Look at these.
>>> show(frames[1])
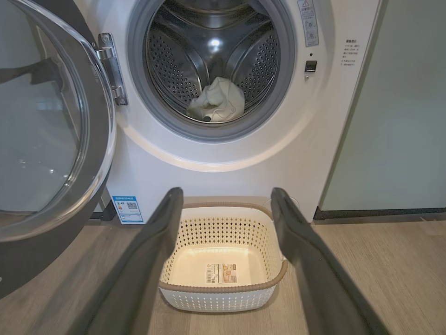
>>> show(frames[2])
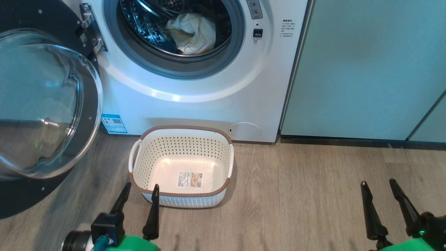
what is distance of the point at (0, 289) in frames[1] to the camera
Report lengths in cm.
29.6
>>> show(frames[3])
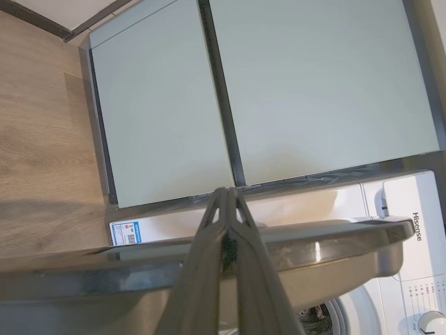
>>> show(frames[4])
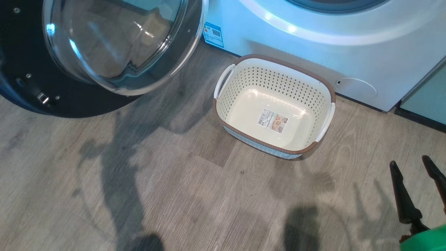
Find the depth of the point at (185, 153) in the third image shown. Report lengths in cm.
55.6
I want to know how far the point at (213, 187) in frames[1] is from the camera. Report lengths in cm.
63.6
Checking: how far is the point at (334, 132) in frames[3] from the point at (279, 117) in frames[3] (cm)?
11.1
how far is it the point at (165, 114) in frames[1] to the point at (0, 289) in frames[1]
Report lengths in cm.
39.8
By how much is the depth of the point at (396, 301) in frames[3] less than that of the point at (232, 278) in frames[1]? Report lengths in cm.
21.1
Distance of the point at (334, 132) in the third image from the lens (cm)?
43.4
